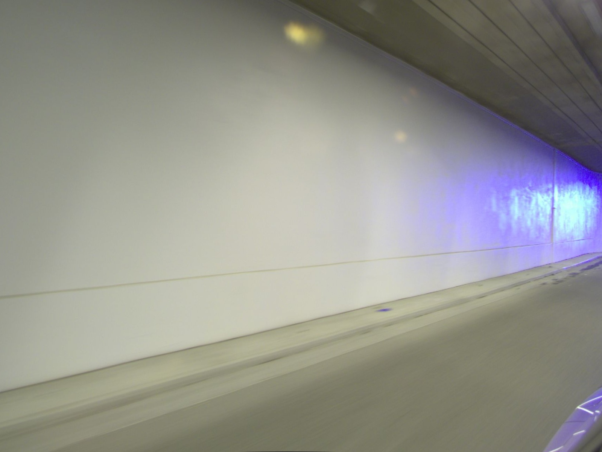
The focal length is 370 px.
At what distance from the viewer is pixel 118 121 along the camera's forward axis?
142 inches

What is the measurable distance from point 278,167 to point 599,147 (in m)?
15.9

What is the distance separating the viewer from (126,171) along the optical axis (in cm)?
366

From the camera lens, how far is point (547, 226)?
13.8 meters

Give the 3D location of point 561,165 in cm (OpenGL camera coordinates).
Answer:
(1031, 229, -1514)

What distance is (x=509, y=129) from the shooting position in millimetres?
10760

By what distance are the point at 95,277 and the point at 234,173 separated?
1.89 meters

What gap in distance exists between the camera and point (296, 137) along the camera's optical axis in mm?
5193

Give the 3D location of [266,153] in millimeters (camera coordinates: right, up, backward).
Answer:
(-459, 912, -4859)

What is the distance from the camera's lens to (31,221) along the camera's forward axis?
3140mm

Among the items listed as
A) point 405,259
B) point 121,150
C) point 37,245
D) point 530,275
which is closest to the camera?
point 37,245

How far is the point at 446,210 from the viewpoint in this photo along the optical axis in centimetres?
824

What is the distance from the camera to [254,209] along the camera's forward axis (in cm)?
474

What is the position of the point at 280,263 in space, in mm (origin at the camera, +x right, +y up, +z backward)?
(-292, -487, -5043)

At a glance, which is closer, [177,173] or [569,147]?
[177,173]

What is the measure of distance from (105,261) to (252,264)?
1736mm

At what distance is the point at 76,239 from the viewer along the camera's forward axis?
3.38 metres

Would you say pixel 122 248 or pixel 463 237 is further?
pixel 463 237

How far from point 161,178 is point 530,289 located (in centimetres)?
854

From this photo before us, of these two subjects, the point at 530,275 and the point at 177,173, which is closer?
the point at 177,173

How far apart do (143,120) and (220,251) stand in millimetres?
1618

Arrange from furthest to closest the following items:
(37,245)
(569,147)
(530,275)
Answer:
(569,147), (530,275), (37,245)

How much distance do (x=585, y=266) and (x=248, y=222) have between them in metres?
14.7
